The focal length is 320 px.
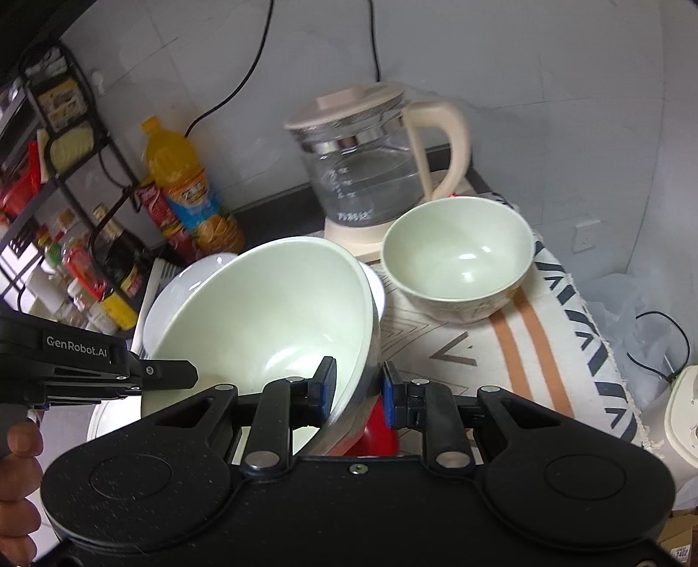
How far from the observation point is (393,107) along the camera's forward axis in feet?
0.975

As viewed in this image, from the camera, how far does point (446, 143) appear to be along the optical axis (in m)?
0.496

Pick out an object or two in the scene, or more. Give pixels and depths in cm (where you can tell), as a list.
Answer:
- smaller green bowl (458, 257): 36.3 cm
- white appliance (680, 414)
- orange juice bottle (191, 192): 43.2 cm

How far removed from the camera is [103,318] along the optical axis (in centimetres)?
46.7

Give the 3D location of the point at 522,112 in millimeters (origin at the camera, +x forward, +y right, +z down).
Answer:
(456, 287, -306)

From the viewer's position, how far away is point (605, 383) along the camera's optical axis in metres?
0.219

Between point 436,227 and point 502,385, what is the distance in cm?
18.6

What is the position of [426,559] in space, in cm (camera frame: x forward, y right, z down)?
(3.3, 1.0, 3.9)

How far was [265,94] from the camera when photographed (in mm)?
419

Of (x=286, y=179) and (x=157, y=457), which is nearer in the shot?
(x=157, y=457)

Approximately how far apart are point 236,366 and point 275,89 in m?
0.416

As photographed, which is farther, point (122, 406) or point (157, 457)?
point (122, 406)

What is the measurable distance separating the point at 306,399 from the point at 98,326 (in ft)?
1.979

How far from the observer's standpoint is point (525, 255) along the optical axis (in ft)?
0.883

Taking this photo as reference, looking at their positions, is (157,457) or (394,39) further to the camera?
(394,39)

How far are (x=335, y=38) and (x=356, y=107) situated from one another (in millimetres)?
202

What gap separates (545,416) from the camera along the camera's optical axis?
0.067 meters

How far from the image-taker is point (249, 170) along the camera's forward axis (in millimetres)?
508
